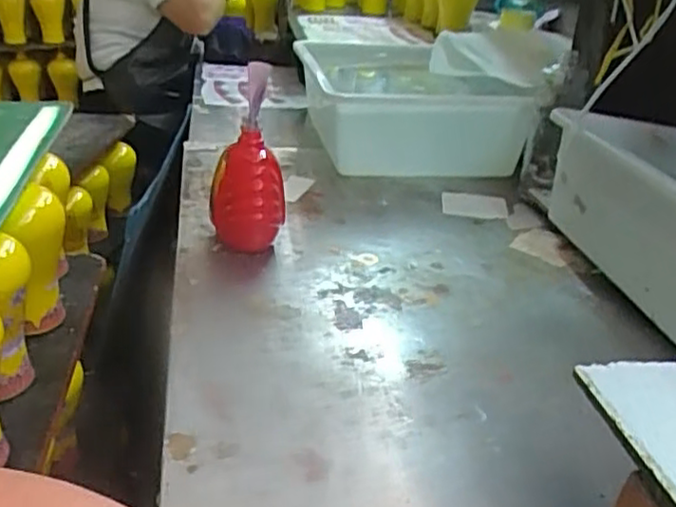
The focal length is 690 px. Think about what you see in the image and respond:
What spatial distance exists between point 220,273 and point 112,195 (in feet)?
2.52

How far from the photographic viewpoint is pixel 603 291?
0.86 metres

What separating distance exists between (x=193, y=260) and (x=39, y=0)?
102.1 cm

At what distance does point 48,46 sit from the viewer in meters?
1.69

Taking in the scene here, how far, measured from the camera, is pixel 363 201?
40.90 inches

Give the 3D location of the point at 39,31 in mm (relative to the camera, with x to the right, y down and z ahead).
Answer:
(-758, -563, 1727)

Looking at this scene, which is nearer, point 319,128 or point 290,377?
point 290,377

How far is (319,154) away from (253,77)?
0.42m

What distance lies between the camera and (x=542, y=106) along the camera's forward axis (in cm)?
104.4

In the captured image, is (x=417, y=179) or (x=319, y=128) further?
(x=319, y=128)

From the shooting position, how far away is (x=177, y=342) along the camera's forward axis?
27.42 inches

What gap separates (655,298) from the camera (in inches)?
29.69

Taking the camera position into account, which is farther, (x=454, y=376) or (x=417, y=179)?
(x=417, y=179)

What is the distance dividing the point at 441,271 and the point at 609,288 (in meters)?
0.21

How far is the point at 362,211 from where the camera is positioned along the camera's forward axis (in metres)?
1.00

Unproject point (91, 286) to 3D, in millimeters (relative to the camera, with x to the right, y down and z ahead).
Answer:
(-330, 44, 913)

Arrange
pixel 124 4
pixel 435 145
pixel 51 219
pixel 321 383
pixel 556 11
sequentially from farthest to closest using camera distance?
pixel 556 11
pixel 124 4
pixel 435 145
pixel 51 219
pixel 321 383

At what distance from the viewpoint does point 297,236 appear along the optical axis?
929mm

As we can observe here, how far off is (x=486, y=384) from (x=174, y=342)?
0.31 m

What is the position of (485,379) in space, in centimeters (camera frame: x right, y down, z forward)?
(14.5, 12.4, 69.1)

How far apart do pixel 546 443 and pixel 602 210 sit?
349mm

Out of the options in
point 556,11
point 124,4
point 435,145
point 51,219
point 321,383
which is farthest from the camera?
point 556,11

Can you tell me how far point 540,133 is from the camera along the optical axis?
1.04 m
